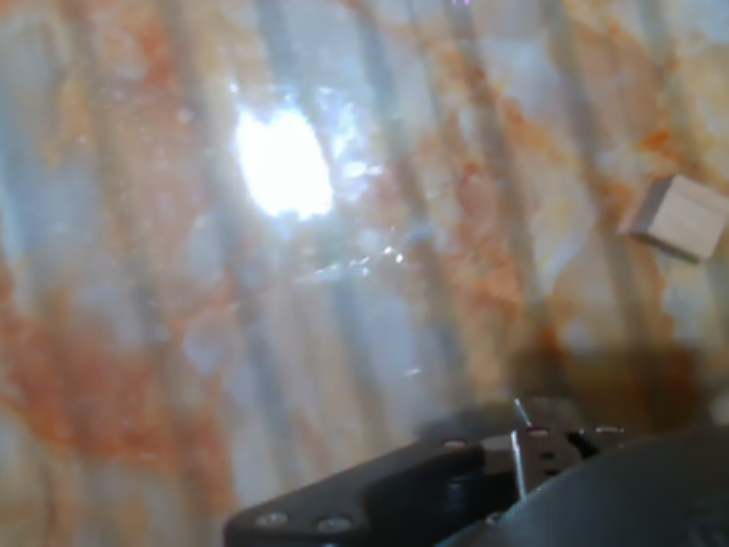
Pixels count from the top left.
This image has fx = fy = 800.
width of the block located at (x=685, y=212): 0.036 metres
